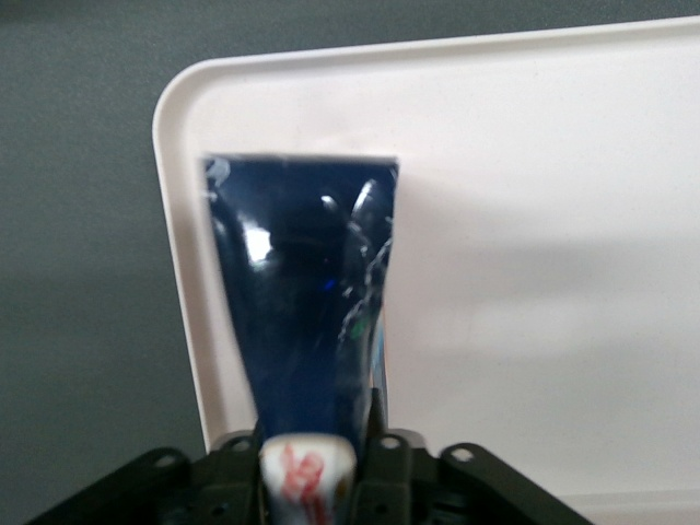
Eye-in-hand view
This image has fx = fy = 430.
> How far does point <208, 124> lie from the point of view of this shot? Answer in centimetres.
That's 20.4 centimetres.
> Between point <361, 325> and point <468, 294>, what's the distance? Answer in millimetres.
approx 130 millimetres
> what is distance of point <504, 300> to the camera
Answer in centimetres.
22.2 centimetres or so.
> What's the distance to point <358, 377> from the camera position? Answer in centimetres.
10.6 centimetres from the camera.
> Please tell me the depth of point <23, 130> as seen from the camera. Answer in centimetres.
About 21.1 centimetres from the camera.
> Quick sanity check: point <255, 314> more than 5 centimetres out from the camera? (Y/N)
Y
